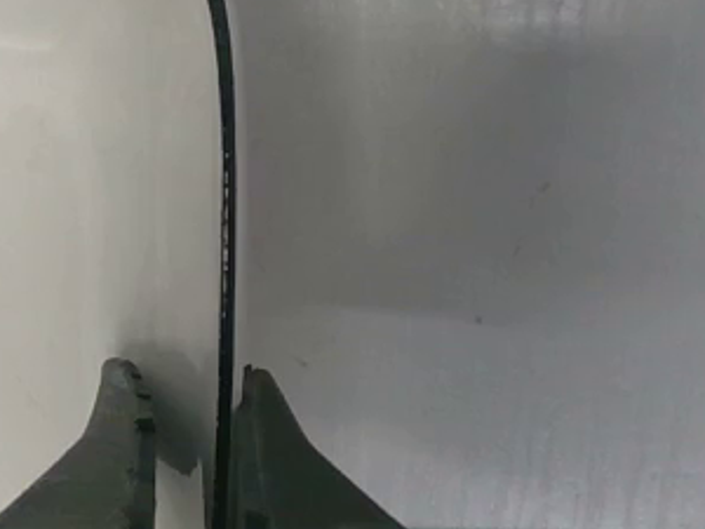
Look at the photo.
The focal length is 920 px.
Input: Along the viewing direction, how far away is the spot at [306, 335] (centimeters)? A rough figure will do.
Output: 16 cm from the camera.
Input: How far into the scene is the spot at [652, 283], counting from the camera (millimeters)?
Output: About 139 mm from the camera.
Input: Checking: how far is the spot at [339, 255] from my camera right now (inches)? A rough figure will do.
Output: It's 6 in away.
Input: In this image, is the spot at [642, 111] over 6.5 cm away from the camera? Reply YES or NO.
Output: YES
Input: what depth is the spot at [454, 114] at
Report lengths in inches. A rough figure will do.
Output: That's 6 in.
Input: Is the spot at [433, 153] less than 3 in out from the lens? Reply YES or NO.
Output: NO
